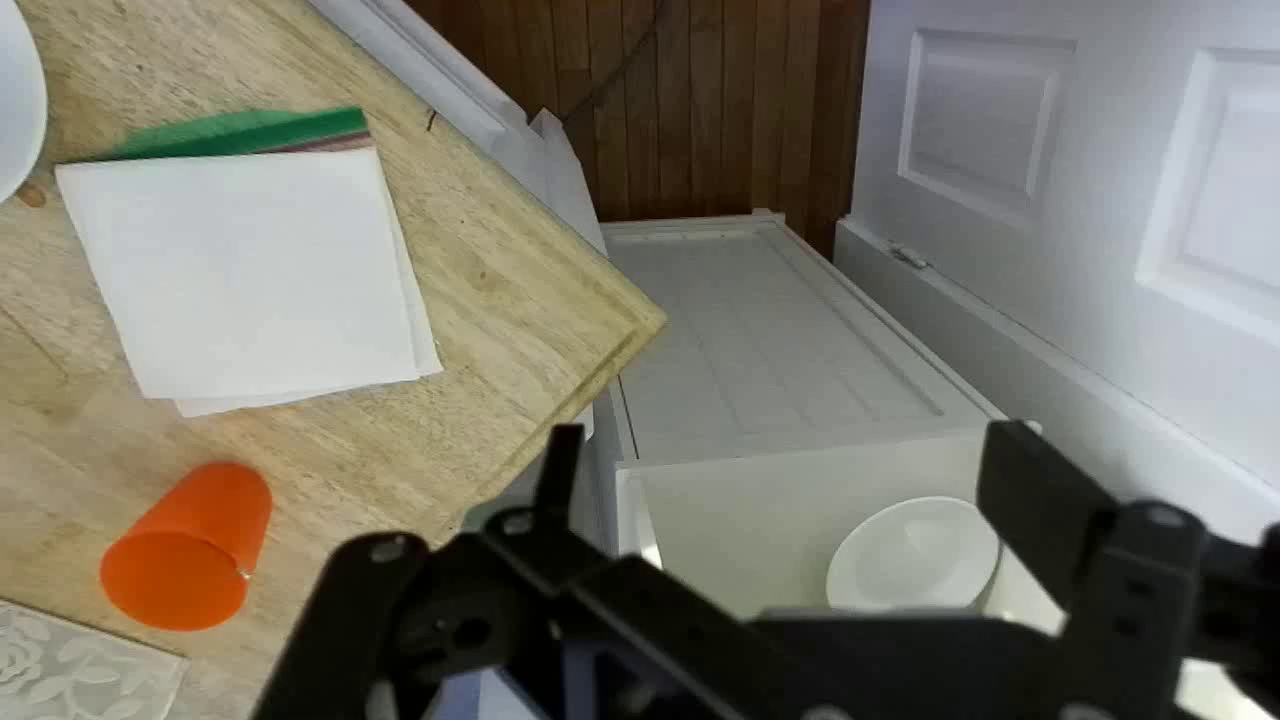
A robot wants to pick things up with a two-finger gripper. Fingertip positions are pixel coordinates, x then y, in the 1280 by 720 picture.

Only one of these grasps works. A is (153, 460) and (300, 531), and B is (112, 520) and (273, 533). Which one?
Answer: B

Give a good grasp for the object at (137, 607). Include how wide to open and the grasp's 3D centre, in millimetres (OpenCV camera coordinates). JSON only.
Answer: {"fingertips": [[118, 516], [268, 575]], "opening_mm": 90, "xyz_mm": [-276, 112, 450]}

